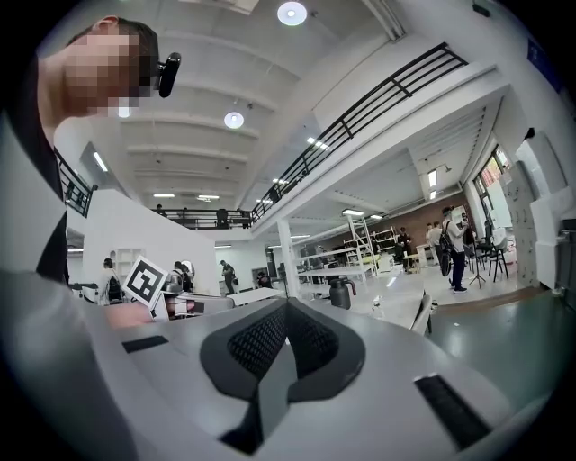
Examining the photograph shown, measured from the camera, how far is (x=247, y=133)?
14.969ft

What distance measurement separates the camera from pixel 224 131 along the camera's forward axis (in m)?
4.281

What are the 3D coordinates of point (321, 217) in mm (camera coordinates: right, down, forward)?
(1234, -537, 5173)

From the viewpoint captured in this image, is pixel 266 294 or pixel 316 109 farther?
pixel 316 109

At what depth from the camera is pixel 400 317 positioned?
505 mm

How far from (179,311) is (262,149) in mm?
5785

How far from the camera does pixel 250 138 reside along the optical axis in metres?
4.947

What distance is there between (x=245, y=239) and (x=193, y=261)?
2.599 m

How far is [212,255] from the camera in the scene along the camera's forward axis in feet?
11.508

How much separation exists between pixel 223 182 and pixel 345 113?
6.944 m

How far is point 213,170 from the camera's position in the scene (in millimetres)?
6017

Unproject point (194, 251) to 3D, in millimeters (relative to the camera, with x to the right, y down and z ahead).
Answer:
(-2499, 536, 3138)

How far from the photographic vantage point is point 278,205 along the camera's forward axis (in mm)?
3718

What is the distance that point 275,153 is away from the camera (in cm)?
432.6

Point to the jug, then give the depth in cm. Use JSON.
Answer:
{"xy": [341, 293], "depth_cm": 82.3}

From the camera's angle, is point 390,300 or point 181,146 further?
point 181,146

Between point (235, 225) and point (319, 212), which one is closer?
point (319, 212)

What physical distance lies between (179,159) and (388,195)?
8.421 m
